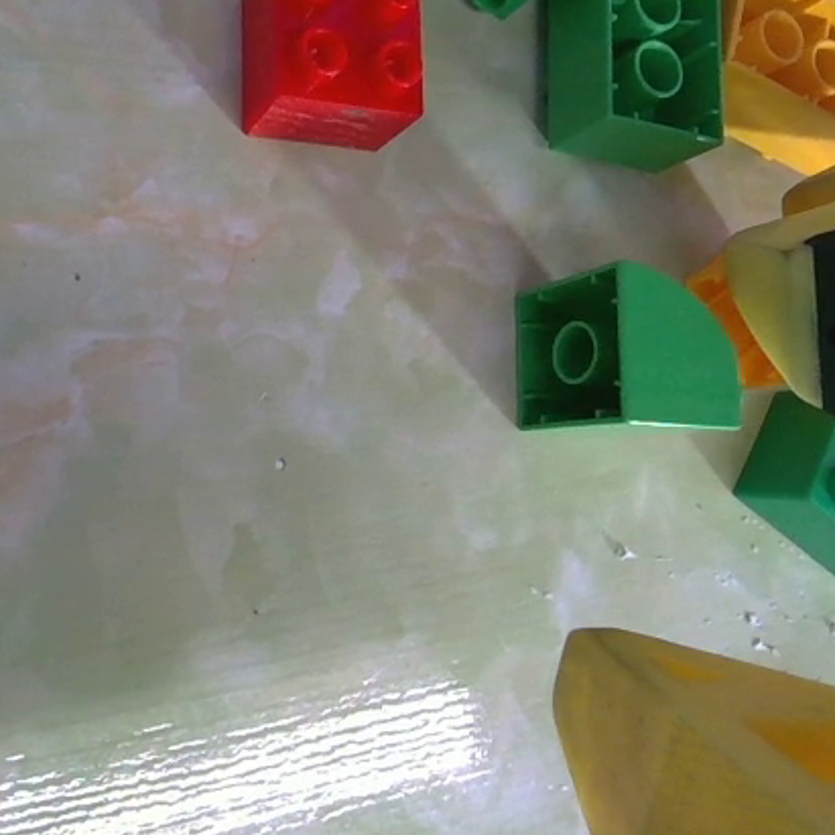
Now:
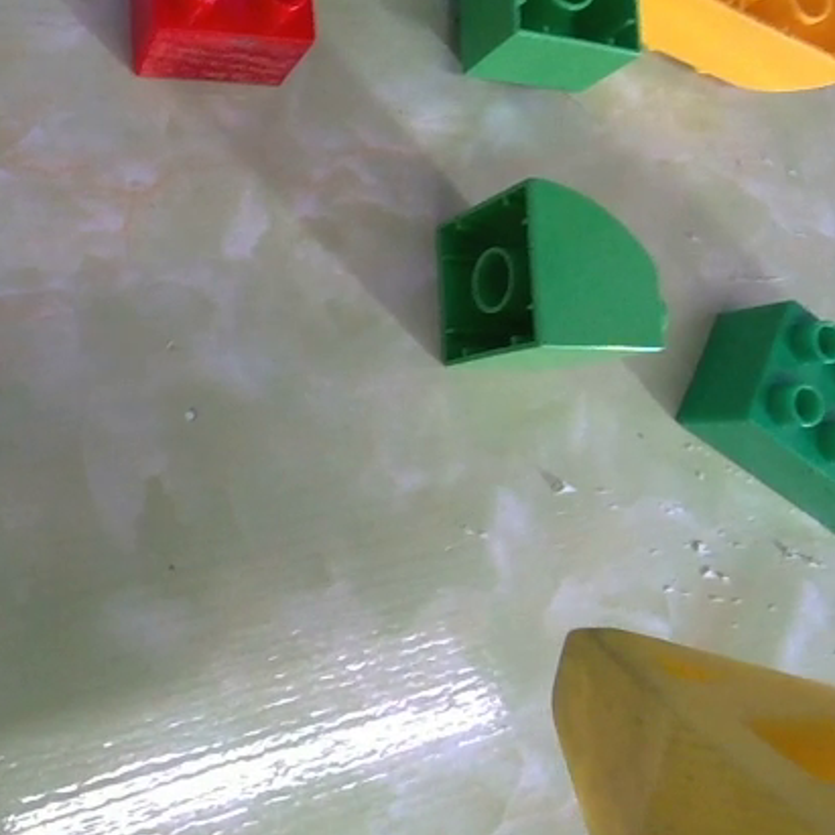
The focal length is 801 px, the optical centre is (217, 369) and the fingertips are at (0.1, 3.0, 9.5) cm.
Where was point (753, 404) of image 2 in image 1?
[814, 484]
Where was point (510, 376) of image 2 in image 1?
[581, 443]
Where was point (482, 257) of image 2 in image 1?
[564, 329]
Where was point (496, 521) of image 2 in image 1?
[561, 582]
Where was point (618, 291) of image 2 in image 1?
[699, 372]
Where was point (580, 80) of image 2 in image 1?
[658, 162]
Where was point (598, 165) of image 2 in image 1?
[669, 243]
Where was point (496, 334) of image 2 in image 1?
[580, 405]
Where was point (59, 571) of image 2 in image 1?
[149, 610]
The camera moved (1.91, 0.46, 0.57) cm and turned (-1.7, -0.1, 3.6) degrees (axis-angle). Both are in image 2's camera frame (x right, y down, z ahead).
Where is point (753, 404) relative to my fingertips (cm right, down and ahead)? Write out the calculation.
Match in image 1: (814, 484)
Lens distortion: small
Without the rotation = (814, 484) rotated by (1.7, 0.1, -3.6) degrees = (820, 422)
Disparity in x = 820 - 753 = 67 px
Pixels from centre = 820 - 217 = 603 px
Depth = (focal length * move right - pixels from centre * move ahead) / disparity = (801 * 1.91 - 603 * 0.57) / 67 = (1529.91 - 343.71) / 67 = 1186.2 / 67 = 17.7 cm
Right of the camera ~ 12.0 cm
Down from the camera ~ 0.8 cm
Offset = (right, down, depth) - fingertips = (12.0, 0.8, 17.7) - (0.1, 3.0, 9.5) = (11.9, -2.2, 8.2) cm
Between the fingers? no
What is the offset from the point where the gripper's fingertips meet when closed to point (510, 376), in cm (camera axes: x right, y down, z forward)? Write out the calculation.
Match in image 1: (581, 443)
Lens distortion: small
Without the rotation = (581, 443) rotated by (1.7, 0.1, -3.6) degrees = (585, 396)
Disparity in x = 585 - 510 = 75 px
Pixels from centre = 585 - 217 = 368 px
Depth = (focal length * move right - pixels from centre * move ahead) / disparity = (801 * 1.91 - 368 * 0.57) / 75 = (1529.91 - 209.76) / 75 = 1320.15 / 75 = 17.6 cm
Right of the camera = (x - centre x) * depth / focal length = (510 - 217) * 17.6 / 801 = 6.4 cm
Down from the camera = (y - centre y) * depth / focal length = (376 - 369) * 17.6 / 801 = 0.2 cm
Offset = (right, down, depth) - fingertips = (6.4, 0.2, 17.6) - (0.1, 3.0, 9.5) = (6.3, -2.8, 8.1) cm
Between the fingers? no
